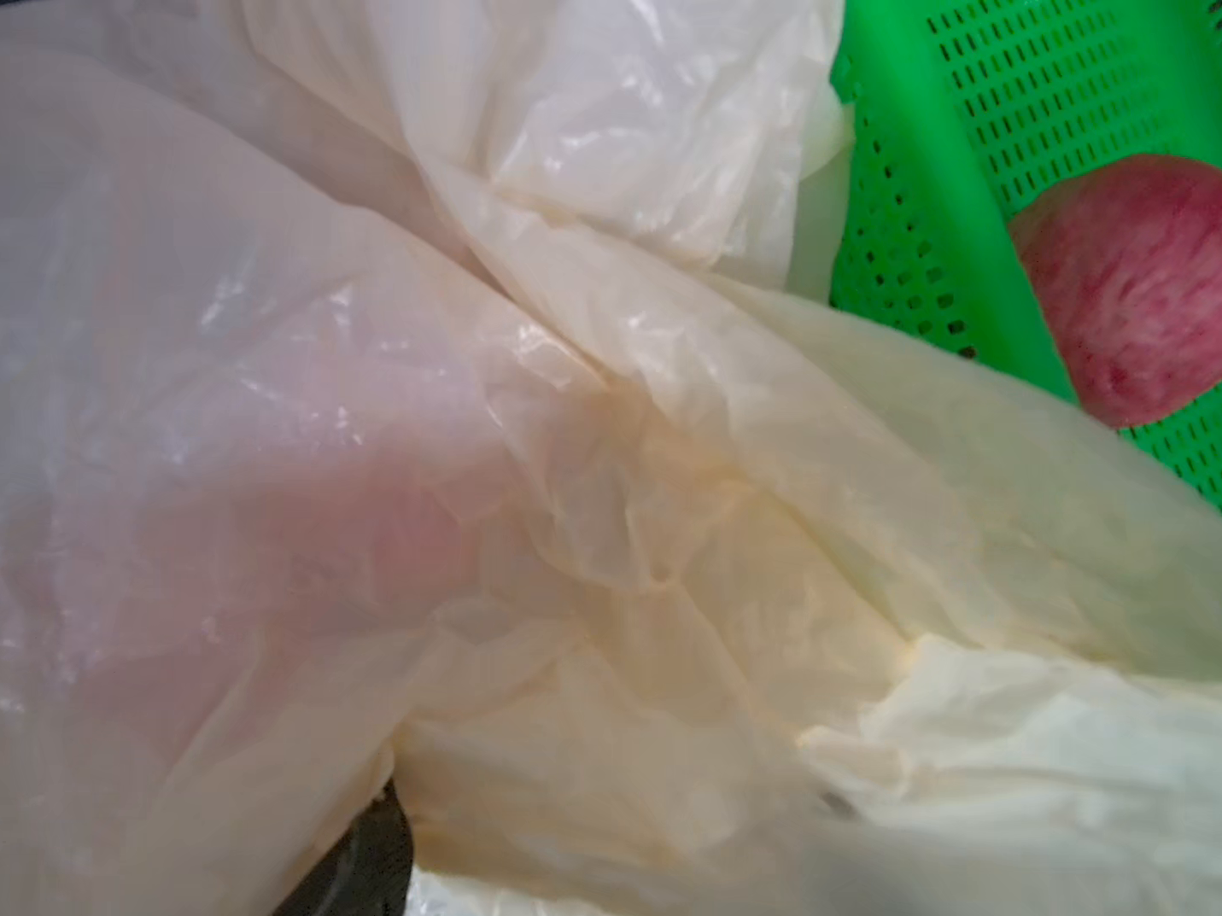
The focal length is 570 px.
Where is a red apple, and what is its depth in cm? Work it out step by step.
Pixel: (1159, 294)
Edges: (1116, 162), (1214, 385)
Span in pixels = √((1214 - 1116)² + (385 - 162)²) = 244 px
Physical span ≈ 6.6 cm
Depth = focal length · physical span / span in pixels = 570 · 6.6 / 244 = 15.4 cm
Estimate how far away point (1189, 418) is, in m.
0.25
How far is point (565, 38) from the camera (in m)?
0.10
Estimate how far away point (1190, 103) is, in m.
0.26
